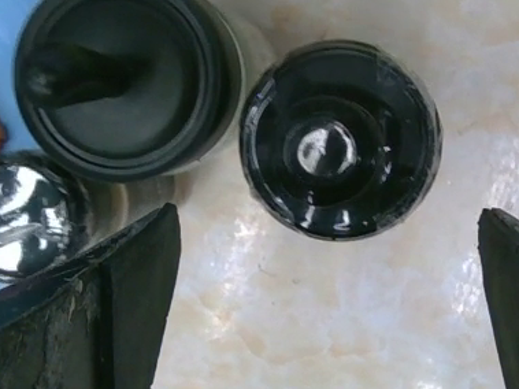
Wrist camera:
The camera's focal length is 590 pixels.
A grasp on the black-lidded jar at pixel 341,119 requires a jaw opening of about 0.06 meters.
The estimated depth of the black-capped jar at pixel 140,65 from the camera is 0.16 meters.
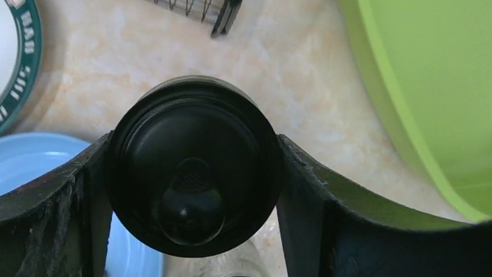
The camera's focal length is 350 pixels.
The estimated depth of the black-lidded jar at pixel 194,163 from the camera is 0.11 meters.
